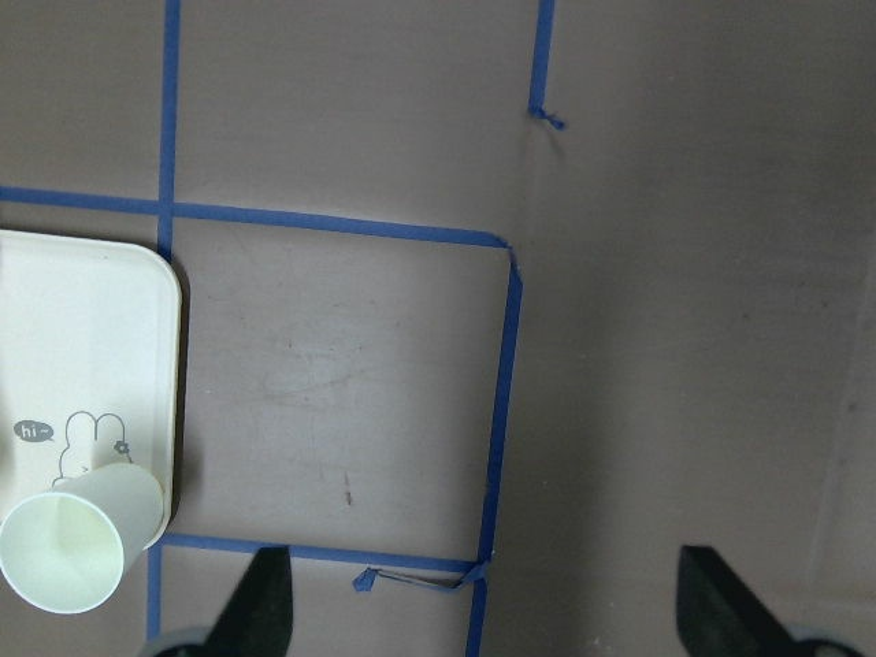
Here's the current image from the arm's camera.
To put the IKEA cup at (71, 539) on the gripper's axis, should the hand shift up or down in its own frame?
down

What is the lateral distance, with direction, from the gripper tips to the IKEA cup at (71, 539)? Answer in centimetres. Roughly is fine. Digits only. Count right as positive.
-27

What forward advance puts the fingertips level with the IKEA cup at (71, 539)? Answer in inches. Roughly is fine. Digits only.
10

